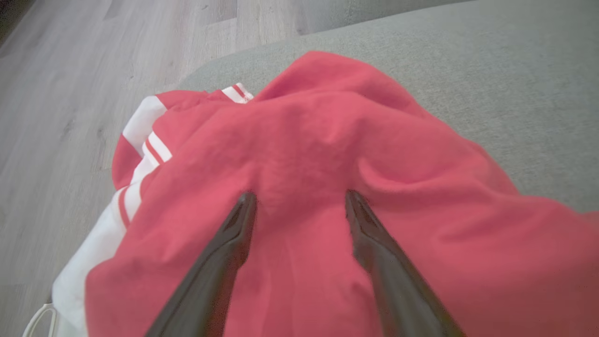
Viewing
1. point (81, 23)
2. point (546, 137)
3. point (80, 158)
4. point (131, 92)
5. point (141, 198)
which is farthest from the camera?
point (81, 23)

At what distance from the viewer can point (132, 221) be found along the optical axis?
99mm

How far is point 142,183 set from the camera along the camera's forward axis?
0.379 feet

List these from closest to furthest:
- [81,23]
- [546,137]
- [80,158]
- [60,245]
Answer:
[546,137], [60,245], [80,158], [81,23]

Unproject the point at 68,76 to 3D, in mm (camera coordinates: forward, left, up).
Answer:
(935, 1007, 446)

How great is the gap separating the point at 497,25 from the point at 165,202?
0.971ft

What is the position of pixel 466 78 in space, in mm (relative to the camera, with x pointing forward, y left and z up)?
(173, -129, 78)

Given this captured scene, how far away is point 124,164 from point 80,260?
0.065 m

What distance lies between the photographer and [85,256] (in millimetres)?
122

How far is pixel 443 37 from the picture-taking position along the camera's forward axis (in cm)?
19.9

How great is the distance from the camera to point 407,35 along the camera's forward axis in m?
0.209

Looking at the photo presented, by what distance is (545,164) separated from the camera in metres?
0.134

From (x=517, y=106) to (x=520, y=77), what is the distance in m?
0.030

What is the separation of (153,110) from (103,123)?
844 millimetres

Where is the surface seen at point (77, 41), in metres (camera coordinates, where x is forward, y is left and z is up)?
(1.047, 1.088, 0.672)

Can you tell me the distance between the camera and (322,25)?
0.417 metres

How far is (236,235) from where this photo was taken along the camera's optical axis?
0.081 meters

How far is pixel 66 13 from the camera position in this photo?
1.219 meters

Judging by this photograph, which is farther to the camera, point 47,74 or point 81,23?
point 81,23

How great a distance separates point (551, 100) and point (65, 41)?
1.767 meters

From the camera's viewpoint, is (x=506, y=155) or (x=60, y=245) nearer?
(x=506, y=155)

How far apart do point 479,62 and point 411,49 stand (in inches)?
2.16

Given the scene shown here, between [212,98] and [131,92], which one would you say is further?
[131,92]
